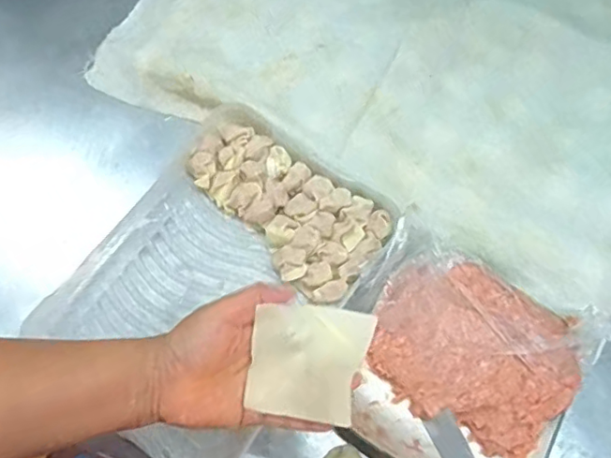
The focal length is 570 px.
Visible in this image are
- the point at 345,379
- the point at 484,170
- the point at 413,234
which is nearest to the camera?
the point at 345,379

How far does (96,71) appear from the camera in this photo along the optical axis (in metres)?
0.61

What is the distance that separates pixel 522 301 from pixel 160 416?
12.53 inches

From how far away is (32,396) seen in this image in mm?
329

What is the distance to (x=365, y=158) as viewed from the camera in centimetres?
56.6

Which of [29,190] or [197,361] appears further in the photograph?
[29,190]

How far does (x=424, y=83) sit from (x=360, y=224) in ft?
0.55

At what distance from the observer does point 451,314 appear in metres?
0.50

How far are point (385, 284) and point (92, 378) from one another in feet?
0.85

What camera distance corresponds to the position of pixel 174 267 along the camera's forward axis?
1.796ft

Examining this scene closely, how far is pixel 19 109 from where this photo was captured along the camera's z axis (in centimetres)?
59.6

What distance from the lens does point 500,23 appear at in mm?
629

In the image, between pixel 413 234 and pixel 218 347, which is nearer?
pixel 218 347

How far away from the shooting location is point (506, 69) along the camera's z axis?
23.96 inches

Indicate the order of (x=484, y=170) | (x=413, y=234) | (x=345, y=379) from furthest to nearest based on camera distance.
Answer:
(x=484, y=170) → (x=413, y=234) → (x=345, y=379)

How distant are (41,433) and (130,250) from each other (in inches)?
9.36

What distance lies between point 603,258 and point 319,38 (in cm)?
35.4

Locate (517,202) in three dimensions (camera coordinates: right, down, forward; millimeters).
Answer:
(204, -25, 558)

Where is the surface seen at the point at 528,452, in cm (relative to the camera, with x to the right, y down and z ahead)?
(18.5, 18.6, 48.2)

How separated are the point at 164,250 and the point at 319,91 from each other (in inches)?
8.83

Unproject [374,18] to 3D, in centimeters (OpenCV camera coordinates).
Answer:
(7.4, -22.8, 62.0)

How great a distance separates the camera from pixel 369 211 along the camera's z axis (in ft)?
1.80
